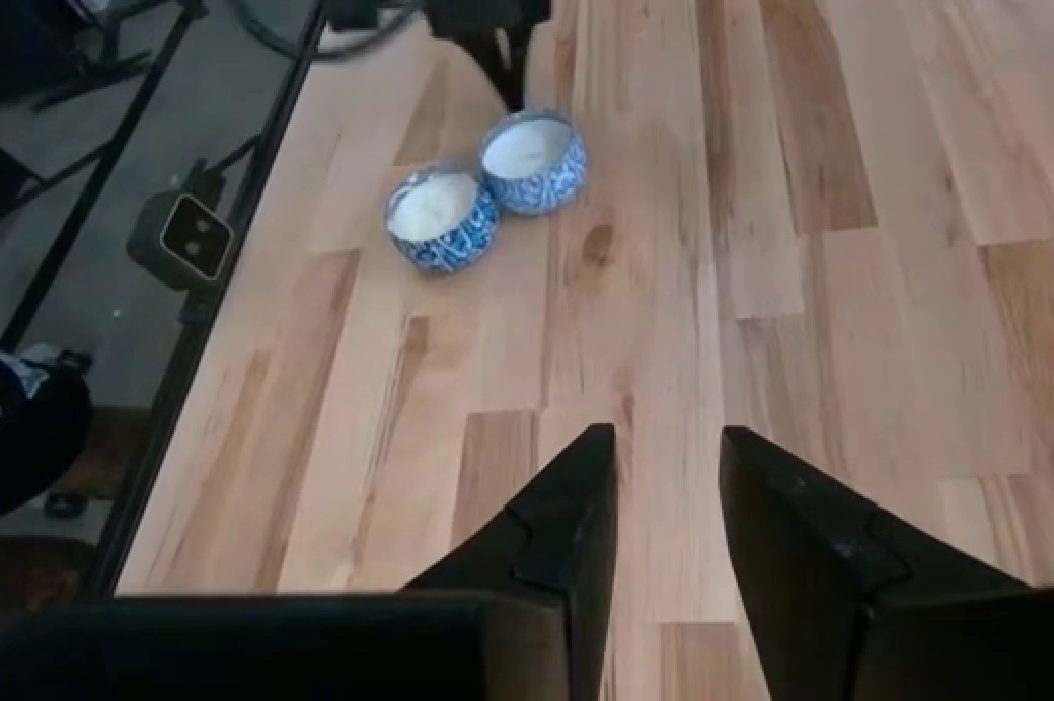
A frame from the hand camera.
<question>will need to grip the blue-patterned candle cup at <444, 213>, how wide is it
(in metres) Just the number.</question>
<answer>0.059</answer>
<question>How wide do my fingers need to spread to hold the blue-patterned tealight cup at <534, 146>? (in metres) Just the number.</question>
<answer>0.061</answer>
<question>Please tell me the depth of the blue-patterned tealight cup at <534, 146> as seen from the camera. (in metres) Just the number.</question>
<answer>0.396</answer>
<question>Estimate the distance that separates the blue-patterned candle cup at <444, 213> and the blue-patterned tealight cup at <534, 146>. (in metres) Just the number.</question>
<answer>0.069</answer>
